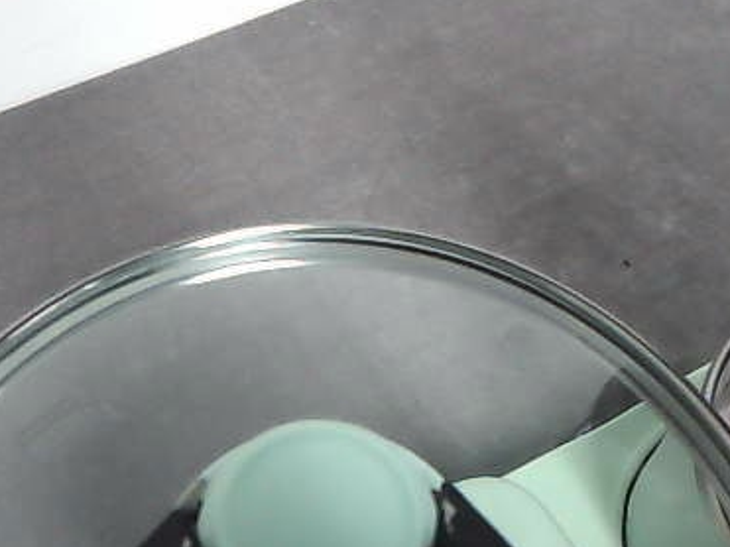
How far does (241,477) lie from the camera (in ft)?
0.353

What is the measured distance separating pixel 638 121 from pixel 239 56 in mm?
263

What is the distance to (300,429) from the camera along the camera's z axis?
113mm

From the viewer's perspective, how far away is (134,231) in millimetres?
514

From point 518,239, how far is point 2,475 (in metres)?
0.400

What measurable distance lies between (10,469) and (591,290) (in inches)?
15.53

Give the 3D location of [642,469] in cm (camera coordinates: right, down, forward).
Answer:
(11.7, 8.3, 38.2)

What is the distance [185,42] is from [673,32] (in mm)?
331

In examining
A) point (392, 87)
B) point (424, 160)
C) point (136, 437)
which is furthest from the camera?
point (392, 87)

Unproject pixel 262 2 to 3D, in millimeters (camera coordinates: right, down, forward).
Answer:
(-71, -187, 623)

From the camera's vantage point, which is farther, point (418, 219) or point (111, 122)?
point (111, 122)

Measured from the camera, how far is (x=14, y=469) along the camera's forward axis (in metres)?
0.155

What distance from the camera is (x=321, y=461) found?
11.0 centimetres

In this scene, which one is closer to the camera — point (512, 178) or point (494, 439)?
point (494, 439)

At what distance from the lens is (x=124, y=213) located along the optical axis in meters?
0.521

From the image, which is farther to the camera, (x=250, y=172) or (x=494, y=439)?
(x=250, y=172)

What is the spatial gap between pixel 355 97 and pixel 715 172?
0.225m

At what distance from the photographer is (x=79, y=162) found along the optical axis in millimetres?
543

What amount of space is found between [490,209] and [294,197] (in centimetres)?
11.7

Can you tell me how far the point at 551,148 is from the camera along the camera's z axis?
561 mm

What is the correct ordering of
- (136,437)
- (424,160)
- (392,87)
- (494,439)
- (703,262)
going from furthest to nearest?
(392,87), (424,160), (703,262), (494,439), (136,437)

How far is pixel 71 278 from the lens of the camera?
0.492m

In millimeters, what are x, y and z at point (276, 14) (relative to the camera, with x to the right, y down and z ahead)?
(-62, -181, 629)
